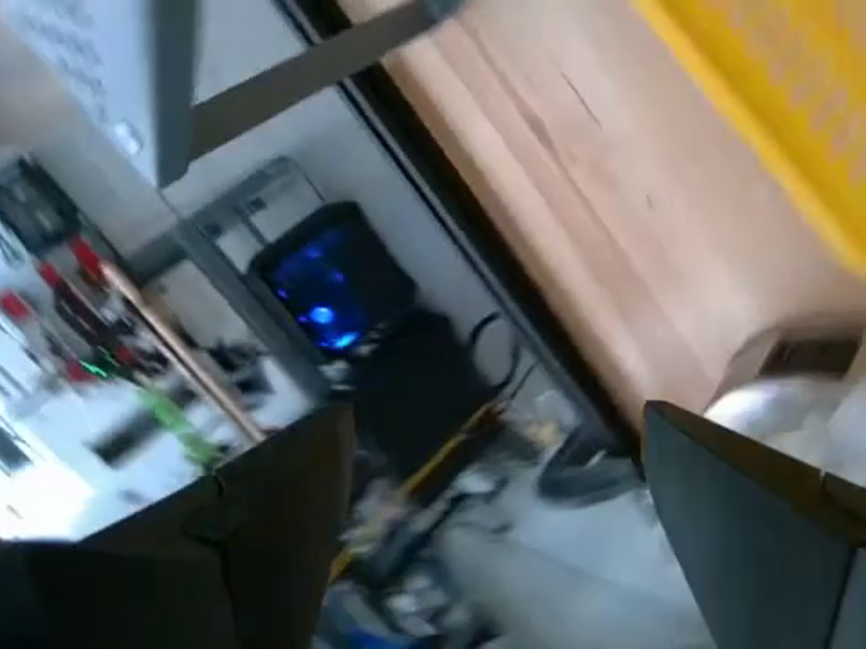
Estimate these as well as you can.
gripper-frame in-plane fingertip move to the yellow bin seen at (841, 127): right: 7.7 cm, up: 5.4 cm
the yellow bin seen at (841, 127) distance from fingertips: 10.2 cm
